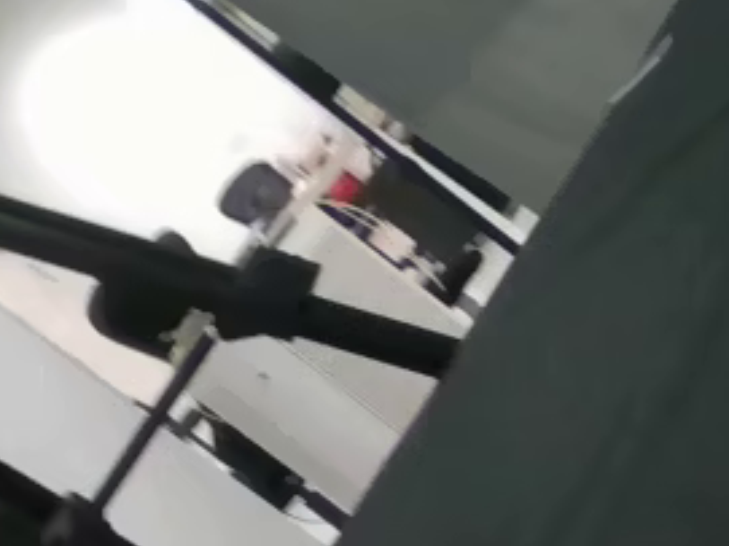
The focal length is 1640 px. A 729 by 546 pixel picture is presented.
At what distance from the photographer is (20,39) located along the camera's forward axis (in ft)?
23.89

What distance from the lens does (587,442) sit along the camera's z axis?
39.1cm

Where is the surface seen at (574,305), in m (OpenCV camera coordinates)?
(0.066, 0.010, 0.511)

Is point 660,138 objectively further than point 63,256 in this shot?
No

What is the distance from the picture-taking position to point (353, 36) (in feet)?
7.88

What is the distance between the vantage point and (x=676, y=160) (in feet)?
1.73

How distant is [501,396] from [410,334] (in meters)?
0.18

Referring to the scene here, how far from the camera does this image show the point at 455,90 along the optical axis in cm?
239.4

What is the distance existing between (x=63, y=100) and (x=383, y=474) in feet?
22.39

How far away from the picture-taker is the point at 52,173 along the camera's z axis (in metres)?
7.22

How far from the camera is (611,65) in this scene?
2.20 meters

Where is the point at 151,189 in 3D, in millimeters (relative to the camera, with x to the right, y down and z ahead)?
(-927, -367, 7273)

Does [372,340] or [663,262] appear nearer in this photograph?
[663,262]

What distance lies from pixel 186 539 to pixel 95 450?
20.2 centimetres

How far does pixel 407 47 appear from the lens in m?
2.37

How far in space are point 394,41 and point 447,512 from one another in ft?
6.37

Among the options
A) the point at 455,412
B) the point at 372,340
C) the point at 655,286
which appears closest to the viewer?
the point at 655,286

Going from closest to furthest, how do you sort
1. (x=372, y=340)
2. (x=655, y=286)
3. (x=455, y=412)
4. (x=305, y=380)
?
(x=655, y=286) → (x=455, y=412) → (x=372, y=340) → (x=305, y=380)

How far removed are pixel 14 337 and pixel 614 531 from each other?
7.319 feet

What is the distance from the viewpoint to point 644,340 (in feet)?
1.34

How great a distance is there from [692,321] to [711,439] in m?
0.07

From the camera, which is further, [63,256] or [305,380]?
[305,380]

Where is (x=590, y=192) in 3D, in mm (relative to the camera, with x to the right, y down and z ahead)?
(87, -31, 629)
